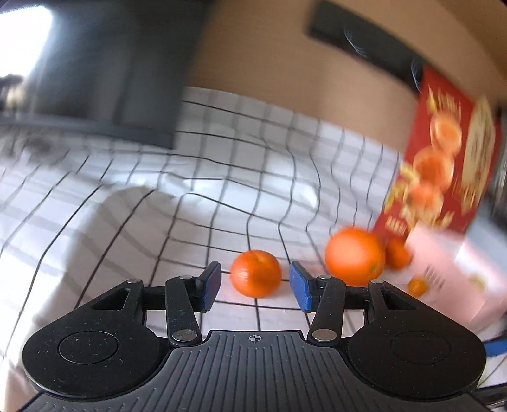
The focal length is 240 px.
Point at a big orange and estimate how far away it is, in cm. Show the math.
Location: (256, 272)
Endpoints: (229, 273), (281, 273)
Span in pixels = 281 - 229 = 52 px
True span ≈ 4.7 cm
Distance from the camera = focal length × true span / span in pixels = 240 × 4.7 / 52 = 21.7 cm
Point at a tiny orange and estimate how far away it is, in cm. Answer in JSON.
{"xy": [398, 255], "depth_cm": 31.0}
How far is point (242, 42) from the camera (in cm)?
31.9
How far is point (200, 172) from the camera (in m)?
0.331
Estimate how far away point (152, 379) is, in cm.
4.2
